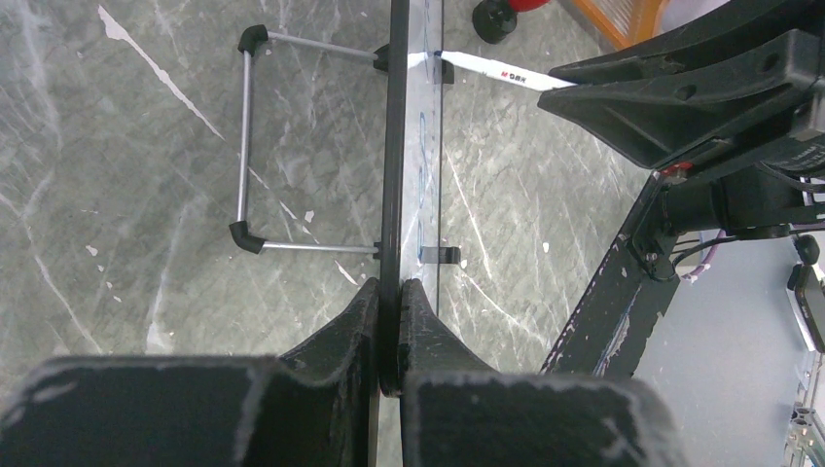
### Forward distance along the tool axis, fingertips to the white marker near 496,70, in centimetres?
15.2

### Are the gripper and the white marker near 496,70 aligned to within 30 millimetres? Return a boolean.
false

